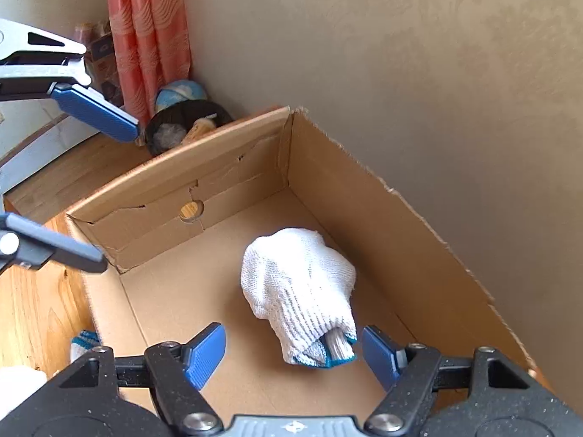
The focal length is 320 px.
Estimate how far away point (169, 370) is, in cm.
7.7
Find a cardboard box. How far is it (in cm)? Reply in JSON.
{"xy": [390, 216], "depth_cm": 23.9}
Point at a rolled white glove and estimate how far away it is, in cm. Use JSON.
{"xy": [299, 291], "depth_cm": 24.1}
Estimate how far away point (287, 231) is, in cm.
27.4
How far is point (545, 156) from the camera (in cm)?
28.9
